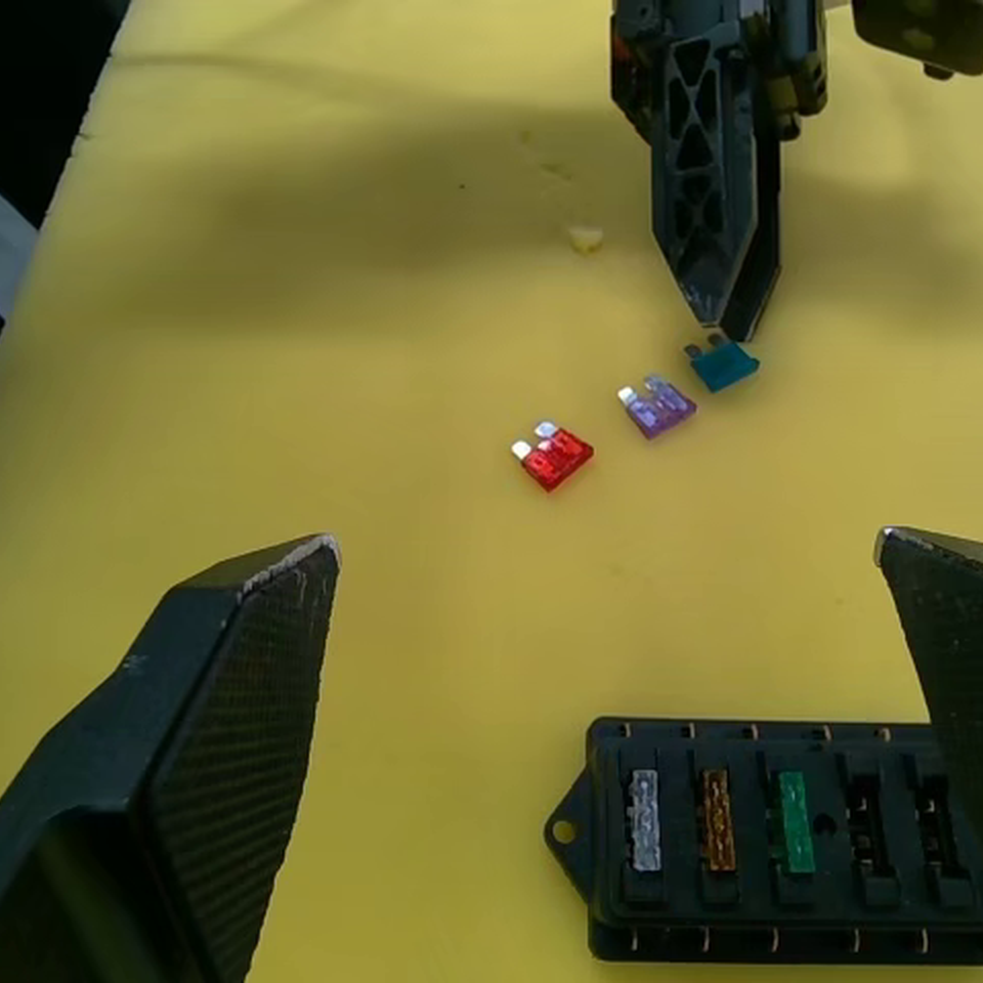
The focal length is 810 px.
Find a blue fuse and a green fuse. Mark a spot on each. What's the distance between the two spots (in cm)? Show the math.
Blue fuse: at (723, 363), depth: about 25.8 cm
Green fuse: at (799, 861), depth: about 16.2 cm
Gap across the image: about 11.6 cm
Depth gap = 25.8 - 16.2 = 9.6 cm
Straight-line distance = sqrt(gap across the image^2 + depth gap^2) = sqrt(11.6^2 + 9.6^2) = 15.1 cm
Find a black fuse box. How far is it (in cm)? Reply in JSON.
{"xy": [717, 840], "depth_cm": 16.4}
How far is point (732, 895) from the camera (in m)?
0.162
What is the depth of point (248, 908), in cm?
7.2
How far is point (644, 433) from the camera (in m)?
0.248
